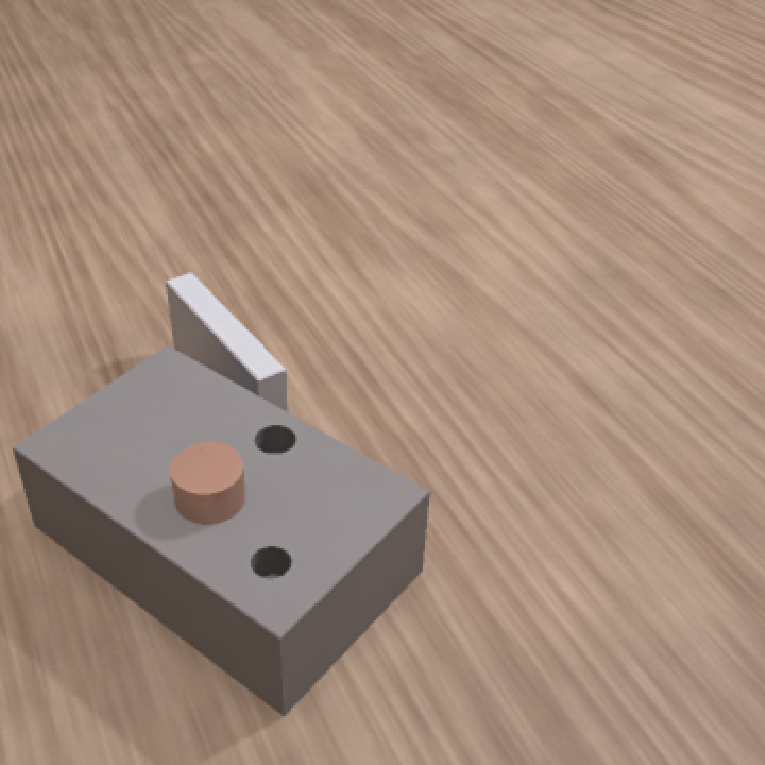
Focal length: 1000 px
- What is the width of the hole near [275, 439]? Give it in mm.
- 16 mm.
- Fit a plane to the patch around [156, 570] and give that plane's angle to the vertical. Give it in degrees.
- 0°.
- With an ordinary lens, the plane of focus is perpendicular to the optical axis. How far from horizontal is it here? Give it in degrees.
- 50°.
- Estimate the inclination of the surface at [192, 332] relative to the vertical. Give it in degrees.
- 0°.
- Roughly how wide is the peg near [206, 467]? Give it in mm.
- 25 mm.
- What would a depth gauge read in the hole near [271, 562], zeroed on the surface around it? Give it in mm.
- 15 mm.
